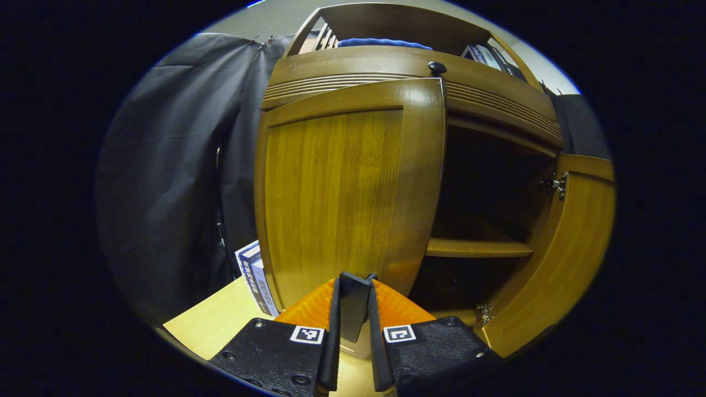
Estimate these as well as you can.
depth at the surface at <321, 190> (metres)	0.188
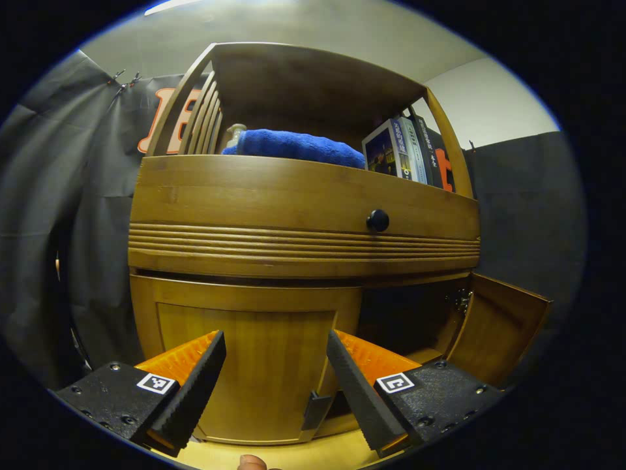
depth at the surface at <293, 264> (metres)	0.207
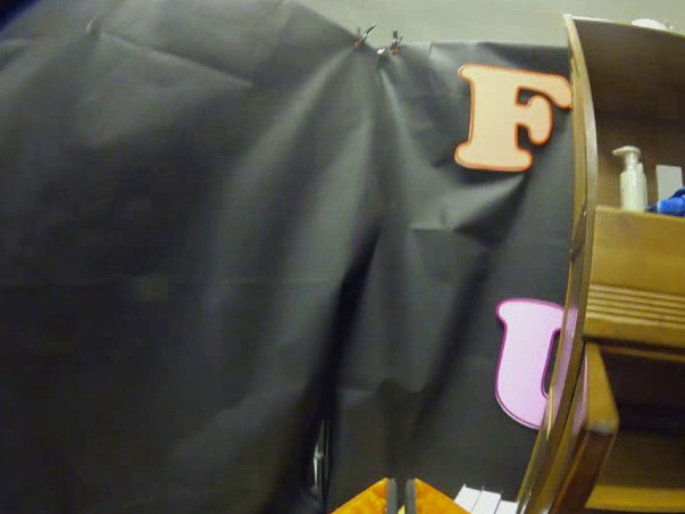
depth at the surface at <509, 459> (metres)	0.601
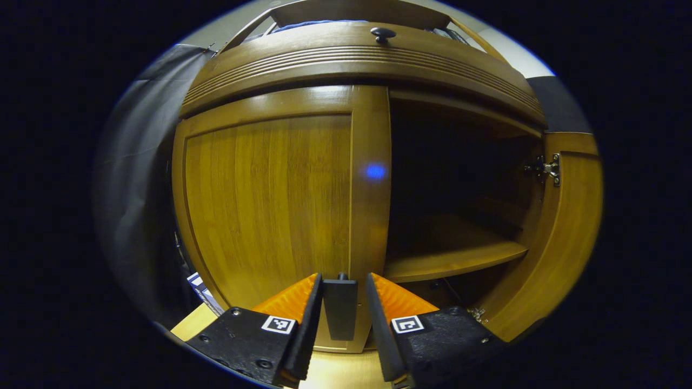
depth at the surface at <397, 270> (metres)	0.170
